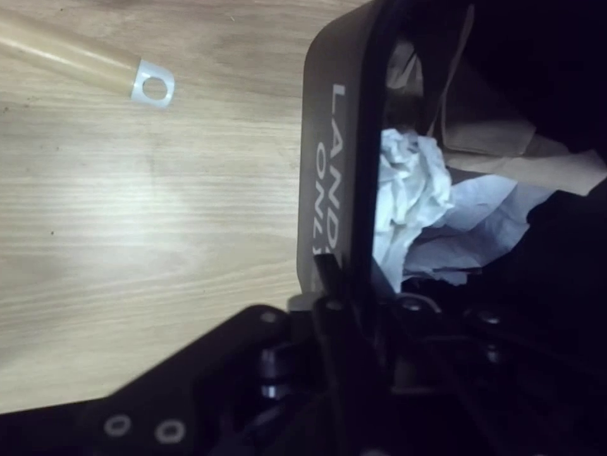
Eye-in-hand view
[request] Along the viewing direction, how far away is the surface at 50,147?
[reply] 34.0 centimeters
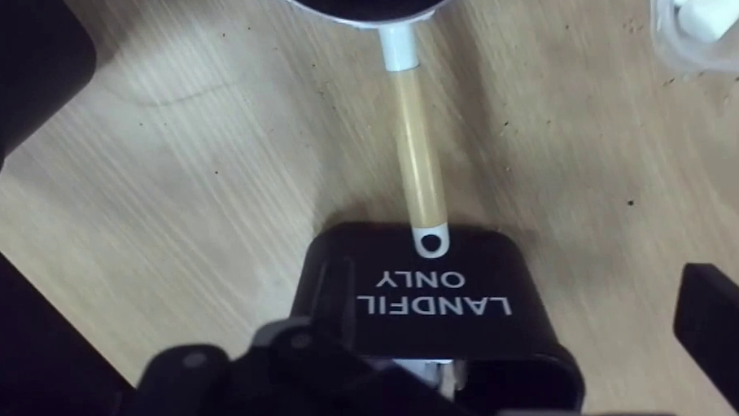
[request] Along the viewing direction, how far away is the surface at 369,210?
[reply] 48.0 centimeters
